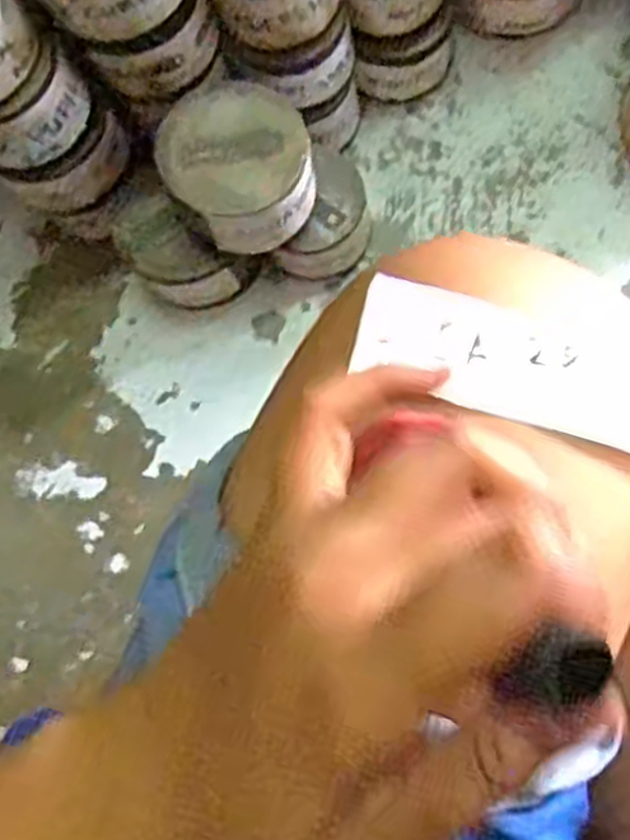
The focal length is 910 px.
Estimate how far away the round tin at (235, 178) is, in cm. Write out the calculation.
Edges: (236, 80), (236, 255)
Actual span ≈ 9.0 cm
Span in pixels = 255 - 80 = 175 px
Depth = focal length · actual span / span in pixels = 910 · 9.0 / 175 = 46.8 cm
